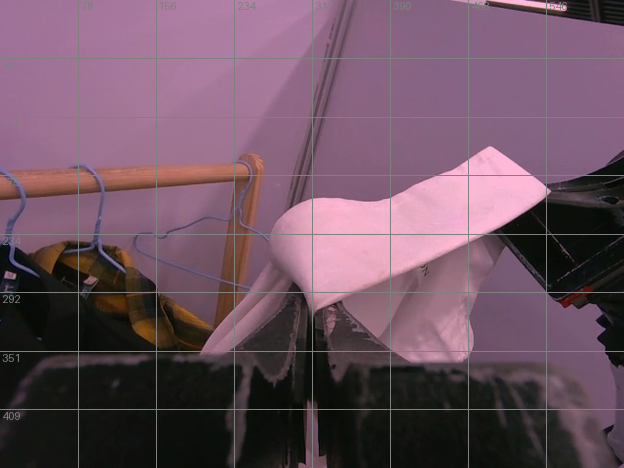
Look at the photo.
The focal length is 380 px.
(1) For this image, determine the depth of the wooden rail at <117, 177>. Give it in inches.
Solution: 17.4 in
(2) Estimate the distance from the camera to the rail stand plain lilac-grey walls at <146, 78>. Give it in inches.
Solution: 24.0 in
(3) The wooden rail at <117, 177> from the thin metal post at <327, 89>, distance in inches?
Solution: 25.3 in
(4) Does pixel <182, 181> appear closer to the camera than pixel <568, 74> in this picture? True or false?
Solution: true
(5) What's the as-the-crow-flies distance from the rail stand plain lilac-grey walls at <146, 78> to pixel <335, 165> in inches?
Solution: 19.6 in
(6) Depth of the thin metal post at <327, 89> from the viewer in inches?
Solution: 37.4 in
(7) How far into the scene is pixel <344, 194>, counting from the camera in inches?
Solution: 38.4 in
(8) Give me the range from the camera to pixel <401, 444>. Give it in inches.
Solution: 1.2 in
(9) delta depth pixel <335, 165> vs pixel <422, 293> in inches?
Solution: 29.2 in
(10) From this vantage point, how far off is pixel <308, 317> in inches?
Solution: 4.0 in
